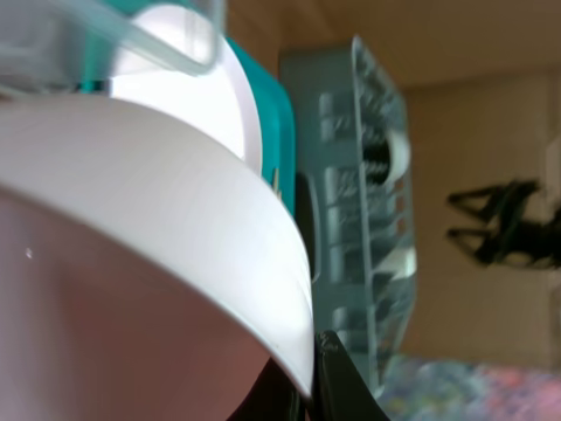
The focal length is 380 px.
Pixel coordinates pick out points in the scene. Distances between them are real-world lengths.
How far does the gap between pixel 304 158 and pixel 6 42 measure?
374 millimetres

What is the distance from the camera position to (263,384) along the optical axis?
0.066 metres

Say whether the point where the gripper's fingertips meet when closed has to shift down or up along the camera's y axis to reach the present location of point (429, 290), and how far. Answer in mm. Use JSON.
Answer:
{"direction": "down", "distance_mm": 193}

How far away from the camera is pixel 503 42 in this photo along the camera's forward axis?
0.780 metres

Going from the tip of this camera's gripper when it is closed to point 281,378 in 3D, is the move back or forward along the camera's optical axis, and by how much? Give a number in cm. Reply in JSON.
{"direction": "back", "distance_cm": 2.8}

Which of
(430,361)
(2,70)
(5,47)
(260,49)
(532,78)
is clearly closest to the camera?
(5,47)

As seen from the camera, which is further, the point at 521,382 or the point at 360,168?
the point at 521,382

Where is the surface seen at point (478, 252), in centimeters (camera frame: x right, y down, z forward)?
(32.8, 6.9, 60.2)

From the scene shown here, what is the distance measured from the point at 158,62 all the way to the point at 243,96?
233 millimetres

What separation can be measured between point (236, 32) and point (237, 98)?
0.081 metres

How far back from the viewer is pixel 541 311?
36.56 inches

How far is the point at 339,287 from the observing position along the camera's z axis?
1.649ft

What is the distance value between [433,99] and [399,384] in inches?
33.19

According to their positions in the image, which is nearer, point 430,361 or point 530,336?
point 530,336

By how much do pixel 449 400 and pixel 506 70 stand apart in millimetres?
921

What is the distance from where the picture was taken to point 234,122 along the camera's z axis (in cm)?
38.6

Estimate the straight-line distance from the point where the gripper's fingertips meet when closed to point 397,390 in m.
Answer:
1.192

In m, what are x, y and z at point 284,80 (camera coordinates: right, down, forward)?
(0.006, -0.175, 0.511)

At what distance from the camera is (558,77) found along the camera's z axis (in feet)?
2.974

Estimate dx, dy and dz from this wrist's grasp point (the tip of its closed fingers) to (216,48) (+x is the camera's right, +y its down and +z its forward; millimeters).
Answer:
(-37, -112, 90)

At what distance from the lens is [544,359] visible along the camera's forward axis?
3.035 ft

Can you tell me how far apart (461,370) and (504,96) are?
0.774 m

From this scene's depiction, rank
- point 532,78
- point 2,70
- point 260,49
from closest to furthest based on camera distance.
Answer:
point 2,70 < point 260,49 < point 532,78

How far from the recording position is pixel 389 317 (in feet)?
2.226

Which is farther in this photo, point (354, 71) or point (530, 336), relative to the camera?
point (530, 336)

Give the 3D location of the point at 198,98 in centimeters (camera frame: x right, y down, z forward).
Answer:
(-7.1, -9.7, 33.8)

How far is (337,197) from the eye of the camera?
0.498 meters
